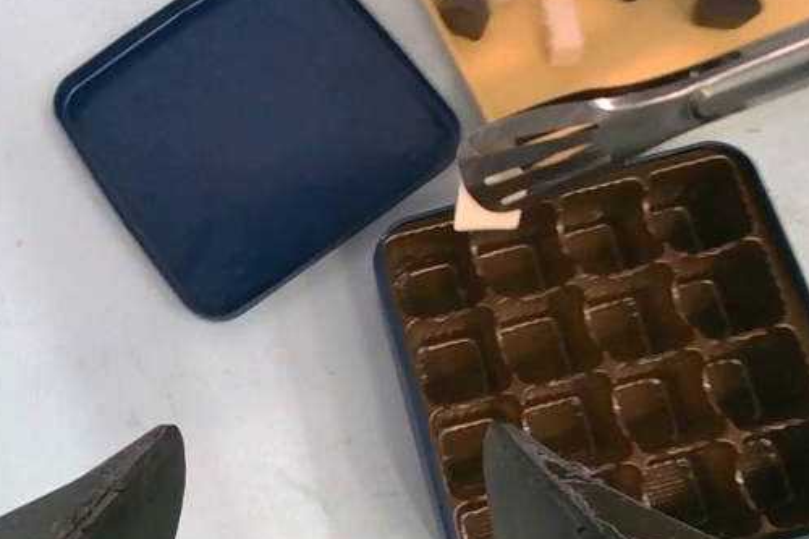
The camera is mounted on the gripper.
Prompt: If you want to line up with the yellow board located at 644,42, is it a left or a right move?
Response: right

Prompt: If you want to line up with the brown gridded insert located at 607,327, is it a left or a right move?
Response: right

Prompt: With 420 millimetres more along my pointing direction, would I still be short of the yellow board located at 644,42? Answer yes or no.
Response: No.

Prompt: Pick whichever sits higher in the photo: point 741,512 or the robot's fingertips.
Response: The robot's fingertips.

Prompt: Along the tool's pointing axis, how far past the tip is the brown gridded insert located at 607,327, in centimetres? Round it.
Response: 16

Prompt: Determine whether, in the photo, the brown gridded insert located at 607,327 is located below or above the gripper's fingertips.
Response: Above.

